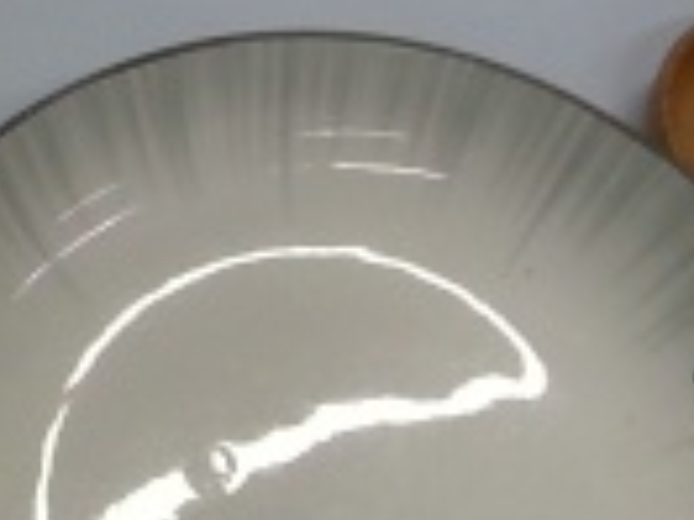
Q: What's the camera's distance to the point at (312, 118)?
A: 22.1 cm
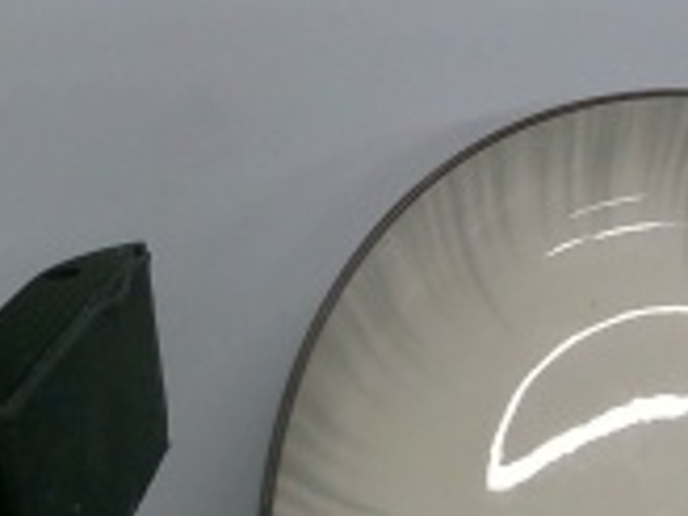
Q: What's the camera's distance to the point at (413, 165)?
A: 20.0 cm
